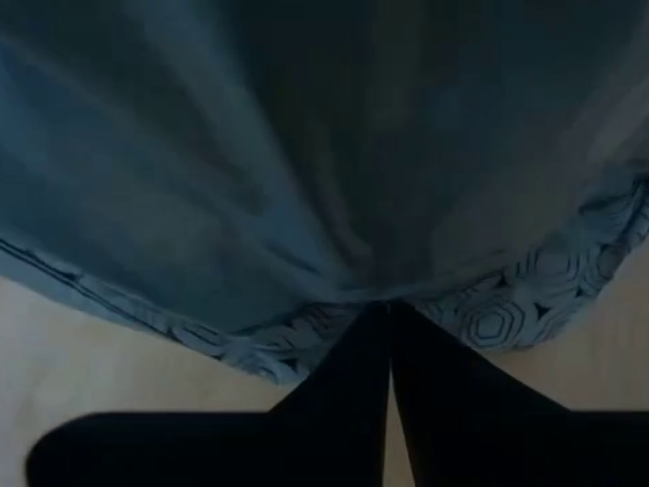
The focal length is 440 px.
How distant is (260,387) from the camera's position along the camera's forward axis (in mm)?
173

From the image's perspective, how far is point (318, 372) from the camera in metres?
0.07

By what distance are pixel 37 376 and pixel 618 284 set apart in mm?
245

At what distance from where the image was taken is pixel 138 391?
0.19 meters

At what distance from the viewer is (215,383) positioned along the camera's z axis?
178 mm

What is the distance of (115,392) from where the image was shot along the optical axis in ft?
0.62

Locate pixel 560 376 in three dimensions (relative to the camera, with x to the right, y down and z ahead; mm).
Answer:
(81, 46, 144)

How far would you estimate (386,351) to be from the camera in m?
0.08

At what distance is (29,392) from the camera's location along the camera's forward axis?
0.20 metres

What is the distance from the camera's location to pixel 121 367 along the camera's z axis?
19.3cm

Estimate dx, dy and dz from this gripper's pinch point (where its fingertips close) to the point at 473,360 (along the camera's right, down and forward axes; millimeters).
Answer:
(8, 0, -36)

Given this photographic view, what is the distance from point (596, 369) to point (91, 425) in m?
0.15

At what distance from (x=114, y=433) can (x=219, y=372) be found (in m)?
0.15

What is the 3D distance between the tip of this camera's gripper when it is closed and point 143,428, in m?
0.08

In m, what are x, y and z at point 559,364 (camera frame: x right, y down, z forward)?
(0.081, 0.042, 0.145)

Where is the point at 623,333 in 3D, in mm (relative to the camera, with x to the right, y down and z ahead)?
(103, 31, 142)

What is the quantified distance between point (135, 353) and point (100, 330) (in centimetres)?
2.3

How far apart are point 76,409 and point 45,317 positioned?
0.164ft

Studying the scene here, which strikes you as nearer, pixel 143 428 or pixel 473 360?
pixel 143 428

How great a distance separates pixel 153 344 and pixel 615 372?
17.9 centimetres

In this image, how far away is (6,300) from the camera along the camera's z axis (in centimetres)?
22.6
